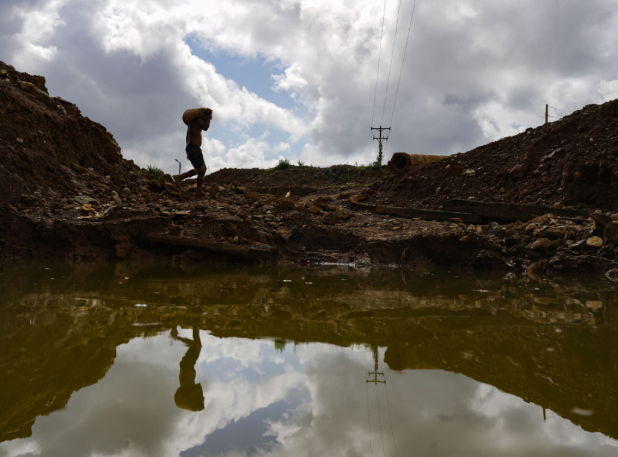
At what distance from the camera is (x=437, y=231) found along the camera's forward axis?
8.37 meters

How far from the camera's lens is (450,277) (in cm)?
624

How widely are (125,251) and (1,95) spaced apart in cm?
469

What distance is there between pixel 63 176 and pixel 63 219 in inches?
71.4

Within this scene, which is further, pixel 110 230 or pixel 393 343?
pixel 110 230

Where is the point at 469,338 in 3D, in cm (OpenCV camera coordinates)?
(93, 64, 250)

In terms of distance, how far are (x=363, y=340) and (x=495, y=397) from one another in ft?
2.93

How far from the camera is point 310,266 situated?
25.6 ft

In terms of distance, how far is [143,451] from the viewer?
122 cm

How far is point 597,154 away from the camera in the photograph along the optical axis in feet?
33.3

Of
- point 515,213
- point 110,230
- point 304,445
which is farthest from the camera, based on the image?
point 515,213

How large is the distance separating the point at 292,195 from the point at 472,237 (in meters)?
14.9

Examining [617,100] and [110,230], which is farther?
[617,100]

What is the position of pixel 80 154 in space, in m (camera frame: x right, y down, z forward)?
(-5.58, -1.82, 10.55)

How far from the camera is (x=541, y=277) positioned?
20.9 feet

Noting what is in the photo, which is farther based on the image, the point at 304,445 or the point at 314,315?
the point at 314,315

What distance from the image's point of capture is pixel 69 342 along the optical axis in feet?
7.21

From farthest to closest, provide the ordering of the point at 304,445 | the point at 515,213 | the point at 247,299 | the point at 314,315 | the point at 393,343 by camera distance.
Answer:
the point at 515,213, the point at 247,299, the point at 314,315, the point at 393,343, the point at 304,445

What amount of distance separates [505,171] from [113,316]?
12.4m

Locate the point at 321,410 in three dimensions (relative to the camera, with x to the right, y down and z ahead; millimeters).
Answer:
(42, 624, 1474)

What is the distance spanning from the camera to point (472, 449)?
1248mm

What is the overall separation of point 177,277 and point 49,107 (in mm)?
7951

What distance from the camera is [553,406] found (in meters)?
1.57
